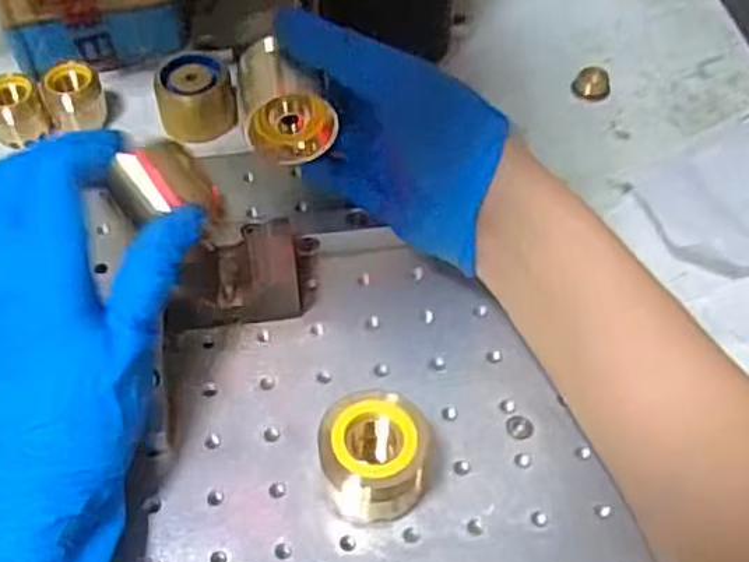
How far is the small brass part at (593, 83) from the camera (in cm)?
46.6
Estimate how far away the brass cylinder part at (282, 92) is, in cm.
35.4
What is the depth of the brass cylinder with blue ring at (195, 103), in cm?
45.3
